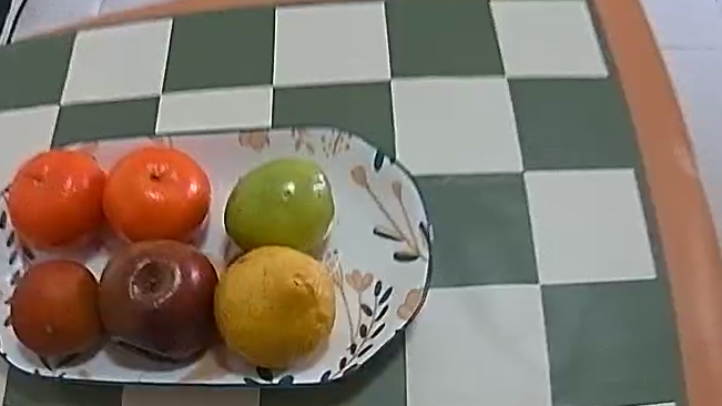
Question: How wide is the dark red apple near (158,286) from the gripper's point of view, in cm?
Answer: 6.0

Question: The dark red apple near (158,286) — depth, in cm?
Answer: 34.2

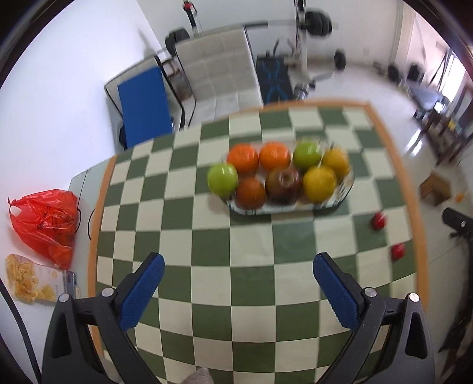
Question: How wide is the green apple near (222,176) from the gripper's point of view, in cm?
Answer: 5.4

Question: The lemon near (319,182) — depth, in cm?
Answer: 27.7

